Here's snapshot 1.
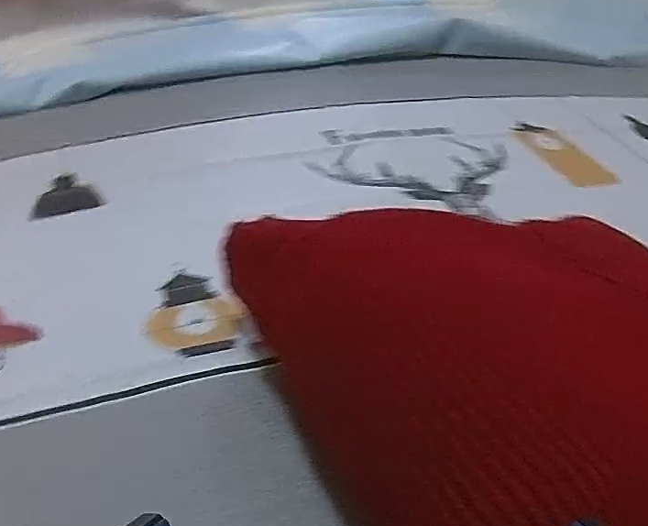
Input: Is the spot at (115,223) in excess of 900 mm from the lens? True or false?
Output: False.
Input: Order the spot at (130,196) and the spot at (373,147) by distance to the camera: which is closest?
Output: The spot at (130,196) is closest.
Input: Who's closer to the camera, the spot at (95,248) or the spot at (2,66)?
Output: The spot at (95,248).
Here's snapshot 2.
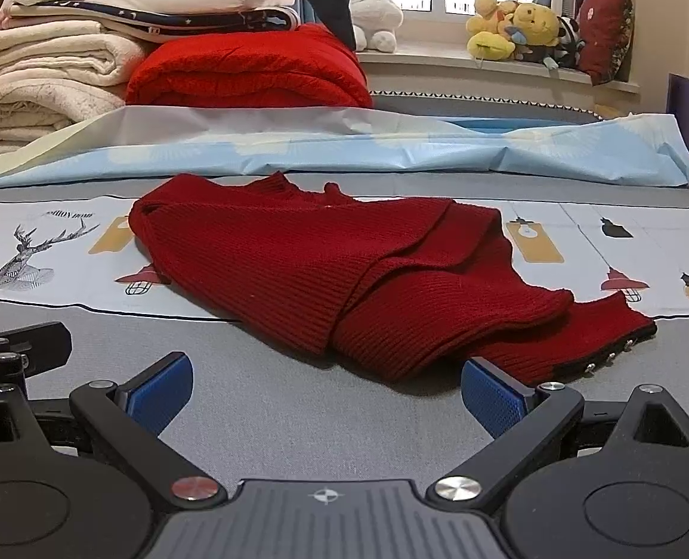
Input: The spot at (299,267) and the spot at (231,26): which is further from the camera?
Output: The spot at (231,26), by depth.
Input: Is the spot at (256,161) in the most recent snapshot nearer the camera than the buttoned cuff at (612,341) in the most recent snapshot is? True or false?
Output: False.
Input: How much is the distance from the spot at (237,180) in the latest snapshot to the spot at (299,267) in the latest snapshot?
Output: 423 mm or so.
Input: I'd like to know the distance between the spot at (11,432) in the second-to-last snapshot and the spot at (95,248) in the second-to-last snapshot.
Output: Around 167 mm.
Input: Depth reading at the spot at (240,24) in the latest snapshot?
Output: Depth: 913 mm.
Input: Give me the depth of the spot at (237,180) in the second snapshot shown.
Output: Depth: 787 mm.
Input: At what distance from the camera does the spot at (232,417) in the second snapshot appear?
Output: Somewhere near 353 mm.
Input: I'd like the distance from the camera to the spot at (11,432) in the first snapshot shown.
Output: Somewhere near 319 mm.
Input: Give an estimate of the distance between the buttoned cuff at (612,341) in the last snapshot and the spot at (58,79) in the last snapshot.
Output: I'd say 1245 mm.
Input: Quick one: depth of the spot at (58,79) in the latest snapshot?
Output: It's 880 mm away.
